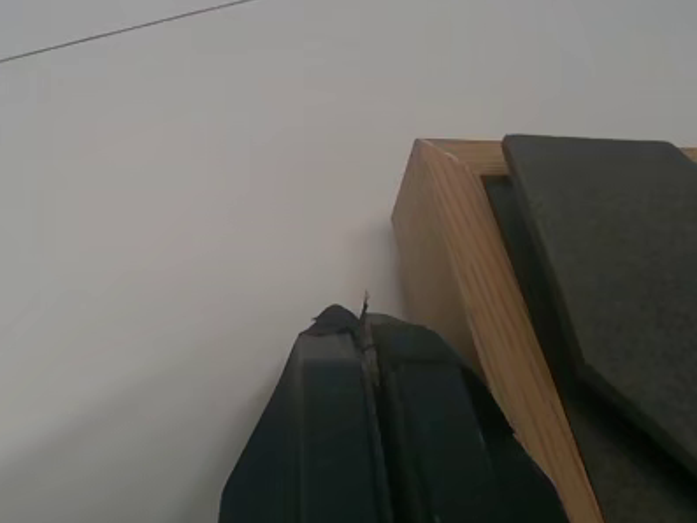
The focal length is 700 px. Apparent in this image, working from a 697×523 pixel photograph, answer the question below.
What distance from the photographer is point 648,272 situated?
0.096 m

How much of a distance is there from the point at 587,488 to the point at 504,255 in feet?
0.116

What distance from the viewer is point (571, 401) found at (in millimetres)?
87

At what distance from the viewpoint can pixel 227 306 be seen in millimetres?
110

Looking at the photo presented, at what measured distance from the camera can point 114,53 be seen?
147mm

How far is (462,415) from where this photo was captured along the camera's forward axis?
0.225ft

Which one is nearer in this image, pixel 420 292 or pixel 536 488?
pixel 536 488

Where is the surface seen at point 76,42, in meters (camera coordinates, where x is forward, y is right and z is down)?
(0.148, -0.059, -0.048)

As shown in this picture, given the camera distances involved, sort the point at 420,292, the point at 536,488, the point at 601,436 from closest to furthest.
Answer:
the point at 536,488 < the point at 601,436 < the point at 420,292

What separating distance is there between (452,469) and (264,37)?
0.123 metres

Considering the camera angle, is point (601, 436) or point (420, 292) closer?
point (601, 436)

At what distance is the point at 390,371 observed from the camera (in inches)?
2.91

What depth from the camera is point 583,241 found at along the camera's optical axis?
98 millimetres

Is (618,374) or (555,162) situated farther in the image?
(555,162)

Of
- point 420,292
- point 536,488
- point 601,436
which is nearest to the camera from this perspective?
point 536,488

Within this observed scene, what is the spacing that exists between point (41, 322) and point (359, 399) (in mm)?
58

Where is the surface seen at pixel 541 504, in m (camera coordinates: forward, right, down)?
(0.062, 0.017, 0.022)

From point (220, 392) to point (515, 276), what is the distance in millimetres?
46

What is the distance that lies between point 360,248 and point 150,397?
46 millimetres

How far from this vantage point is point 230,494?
6.4cm

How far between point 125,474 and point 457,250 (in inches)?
2.19

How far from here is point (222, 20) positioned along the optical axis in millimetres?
161

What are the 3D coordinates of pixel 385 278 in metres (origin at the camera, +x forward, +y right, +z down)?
(0.122, 0.006, 0.003)
